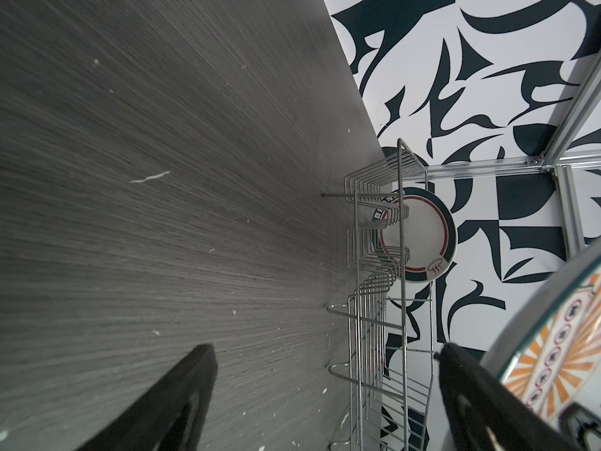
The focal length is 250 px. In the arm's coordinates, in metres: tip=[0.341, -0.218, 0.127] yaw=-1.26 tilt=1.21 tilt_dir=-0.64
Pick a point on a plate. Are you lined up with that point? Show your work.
Plate: pixel (431, 232)
Spot straight below the gripper: (137, 324)
Gap right in the picture ~ 0.440 m
Gap up in the picture ~ 0.064 m
Picture right, in the arm's axes = (cos(yaw), sin(yaw)) = (cos(-1.26), sin(-1.26)) = (0.306, -0.952)
Picture up, in the arm's axes = (-sin(yaw), cos(yaw)) = (0.952, 0.306)
Move = gap right * picture right + gap up * picture up = 0.440 * (0.306, -0.952) + 0.064 * (0.952, 0.306) = (0.196, -0.399) m
Target = tip + move = (0.341, -0.218) + (0.196, -0.399) = (0.537, -0.617) m
Length of the move = sqrt(0.196**2 + (-0.399)**2) = 0.445 m
Lined up (within 0.02 m)? 0.445 >= 0.02, so no
